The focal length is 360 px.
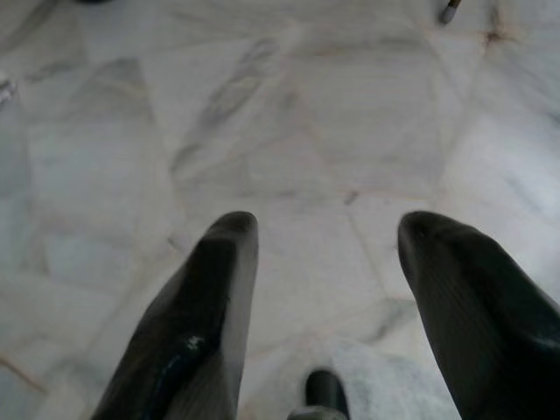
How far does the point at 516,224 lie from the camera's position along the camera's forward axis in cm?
70.0

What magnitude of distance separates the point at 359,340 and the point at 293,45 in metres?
0.683

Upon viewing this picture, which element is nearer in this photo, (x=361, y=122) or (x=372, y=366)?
(x=372, y=366)

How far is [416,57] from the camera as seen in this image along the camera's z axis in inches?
33.36

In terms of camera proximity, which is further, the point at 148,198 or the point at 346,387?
the point at 148,198

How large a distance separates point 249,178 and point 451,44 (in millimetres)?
579

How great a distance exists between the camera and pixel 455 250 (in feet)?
0.237

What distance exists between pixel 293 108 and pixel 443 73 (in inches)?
14.20

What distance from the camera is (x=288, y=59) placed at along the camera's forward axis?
2.841 feet

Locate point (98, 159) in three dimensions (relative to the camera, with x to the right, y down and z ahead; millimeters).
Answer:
(-433, -106, 866)

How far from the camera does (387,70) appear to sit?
0.845m

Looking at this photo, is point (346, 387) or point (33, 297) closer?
point (346, 387)

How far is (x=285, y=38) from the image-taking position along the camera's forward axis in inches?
34.54

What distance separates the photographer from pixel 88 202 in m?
0.850

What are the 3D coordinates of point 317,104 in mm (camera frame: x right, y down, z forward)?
(94, -232, 839)

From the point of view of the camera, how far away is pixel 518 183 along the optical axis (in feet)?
2.408

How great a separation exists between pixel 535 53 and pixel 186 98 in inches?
32.79

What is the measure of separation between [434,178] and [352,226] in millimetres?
208

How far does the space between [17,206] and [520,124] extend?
3.902 ft

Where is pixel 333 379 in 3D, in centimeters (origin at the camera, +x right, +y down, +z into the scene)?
(10.3, 31.9, 64.2)

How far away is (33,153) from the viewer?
890 mm
